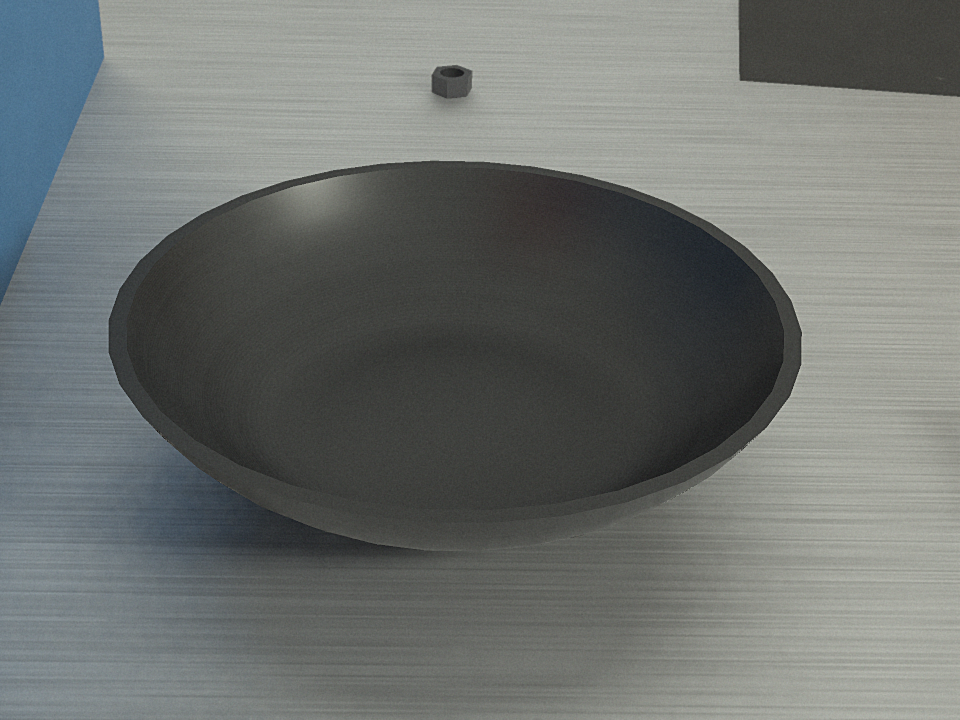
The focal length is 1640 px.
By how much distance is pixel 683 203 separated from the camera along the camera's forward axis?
1.240 ft

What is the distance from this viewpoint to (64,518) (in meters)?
0.28

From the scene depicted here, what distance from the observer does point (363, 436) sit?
0.951ft

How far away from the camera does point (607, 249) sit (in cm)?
32.3

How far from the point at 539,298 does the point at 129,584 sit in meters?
0.10

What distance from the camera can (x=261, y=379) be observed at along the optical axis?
301mm

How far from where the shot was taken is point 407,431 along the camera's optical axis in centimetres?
29.1

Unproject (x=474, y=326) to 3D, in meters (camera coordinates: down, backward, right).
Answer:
(-0.007, -0.322, -0.001)

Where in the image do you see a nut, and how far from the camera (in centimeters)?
(451,81), 42.2 centimeters

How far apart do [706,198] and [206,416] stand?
148 mm

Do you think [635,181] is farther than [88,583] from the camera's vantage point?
Yes

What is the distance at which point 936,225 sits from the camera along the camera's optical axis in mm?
372

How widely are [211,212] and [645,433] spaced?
3.65 inches

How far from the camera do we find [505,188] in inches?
13.02

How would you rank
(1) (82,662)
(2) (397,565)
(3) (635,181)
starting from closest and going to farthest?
1. (1) (82,662)
2. (2) (397,565)
3. (3) (635,181)

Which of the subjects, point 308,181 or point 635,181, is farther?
point 635,181

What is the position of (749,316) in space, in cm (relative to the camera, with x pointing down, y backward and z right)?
(-0.8, -29.4, 4.8)

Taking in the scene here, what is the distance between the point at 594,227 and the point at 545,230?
0.01 meters
